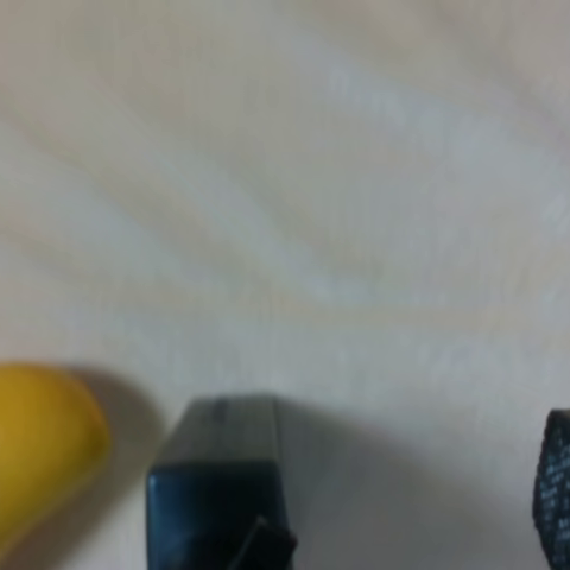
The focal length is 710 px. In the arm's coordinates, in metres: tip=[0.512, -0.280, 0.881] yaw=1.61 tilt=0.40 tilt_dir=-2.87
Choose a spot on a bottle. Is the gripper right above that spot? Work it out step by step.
Bottle: at (216, 474)
Where the gripper would land: (285, 367)
Gap right in the picture ~ -0.012 m
Gap up in the picture ~ -0.011 m
Picture right, in the arm's axes = (cos(yaw), sin(yaw)) = (cos(1.61), sin(1.61)) = (-0.039, 0.999)
Picture up, in the arm's axes = (-sin(yaw), cos(yaw)) = (-0.999, -0.039)
Move = gap right * picture right + gap up * picture up = -0.012 * (-0.039, 0.999) + (-0.011) * (-0.999, -0.039) = (0.011, -0.012) m
Goal = tip + move = (0.512, -0.280) + (0.011, -0.012) = (0.523, -0.292) m
Length of the move = sqrt(0.011**2 + (-0.012)**2) = 0.016 m
Lined up (within 0.02 m)? 0.016 < 0.02, so yes
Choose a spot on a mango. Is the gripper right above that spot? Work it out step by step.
Mango: at (12, 439)
Where the gripper would land: (285, 367)
Gap right in the picture ~ -0.090 m
Gap up in the picture ~ -0.018 m
Picture right, in the arm's axes = (cos(yaw), sin(yaw)) = (cos(1.61), sin(1.61)) = (-0.039, 0.999)
Picture up, in the arm's axes = (-sin(yaw), cos(yaw)) = (-0.999, -0.039)
Move = gap right * picture right + gap up * picture up = -0.090 * (-0.039, 0.999) + (-0.018) * (-0.999, -0.039) = (0.021, -0.089) m
Goal = tip + move = (0.512, -0.280) + (0.021, -0.089) = (0.533, -0.369) m
Length of the move = sqrt(0.021**2 + (-0.089)**2) = 0.091 m
Lined up (within 0.02 m)? 0.091 >= 0.02, so no
